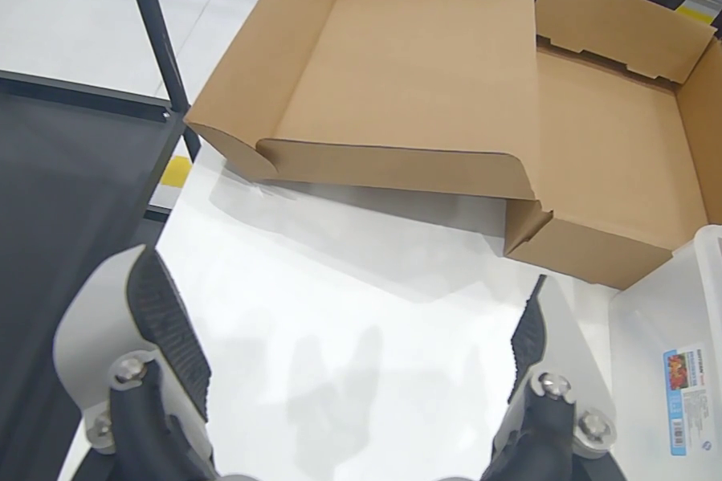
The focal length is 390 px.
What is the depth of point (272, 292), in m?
0.280
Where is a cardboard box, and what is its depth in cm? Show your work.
Position in the image: (381, 63)
Opposite edges: (235, 38), (535, 58)
Apparent span = √((535 − 235)² + (58 − 38)²) = 301 px
Real span ≈ 24.5 cm
Depth = focal length × real span ÷ apparent span = 390 × 24.5 ÷ 301 = 31.7 cm
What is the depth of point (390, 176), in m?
0.258
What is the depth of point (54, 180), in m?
0.486
